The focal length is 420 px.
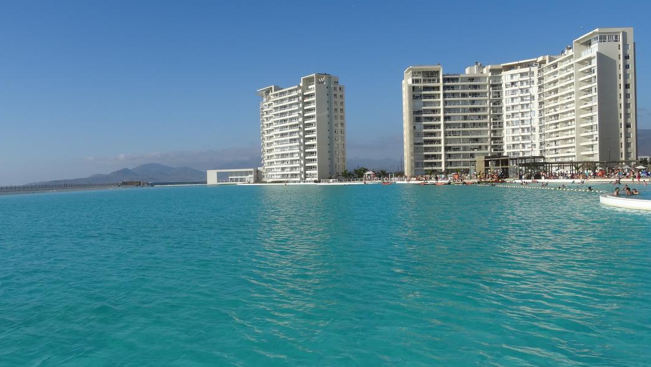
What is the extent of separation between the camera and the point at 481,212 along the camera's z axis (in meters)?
37.6

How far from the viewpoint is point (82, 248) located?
23.8 metres

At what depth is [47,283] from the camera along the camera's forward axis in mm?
15629

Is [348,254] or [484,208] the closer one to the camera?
[348,254]

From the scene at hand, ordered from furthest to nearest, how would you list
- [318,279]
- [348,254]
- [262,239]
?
[262,239]
[348,254]
[318,279]

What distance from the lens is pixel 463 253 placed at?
19258 mm

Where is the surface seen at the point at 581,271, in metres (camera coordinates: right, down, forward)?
(8.99, 3.11, 15.53)

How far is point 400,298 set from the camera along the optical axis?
41.4ft

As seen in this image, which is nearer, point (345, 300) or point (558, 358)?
point (558, 358)

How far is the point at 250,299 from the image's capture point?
12.9 metres

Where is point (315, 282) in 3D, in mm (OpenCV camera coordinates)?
(-381, 3439, 14765)

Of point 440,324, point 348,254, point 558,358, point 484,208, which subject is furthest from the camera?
point 484,208

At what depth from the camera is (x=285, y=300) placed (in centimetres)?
1269

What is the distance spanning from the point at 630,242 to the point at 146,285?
73.2 feet

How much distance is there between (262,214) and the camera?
41.3 meters

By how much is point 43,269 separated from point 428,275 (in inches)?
653

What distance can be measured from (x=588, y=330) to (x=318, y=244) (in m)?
14.2

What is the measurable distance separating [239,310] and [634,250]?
688 inches

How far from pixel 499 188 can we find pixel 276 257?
6999 cm

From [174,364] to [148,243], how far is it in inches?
699

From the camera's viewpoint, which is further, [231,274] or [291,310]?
[231,274]

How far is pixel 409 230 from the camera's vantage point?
2692cm

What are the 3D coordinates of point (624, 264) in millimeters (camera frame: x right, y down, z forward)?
(11196, 3048, 16683)
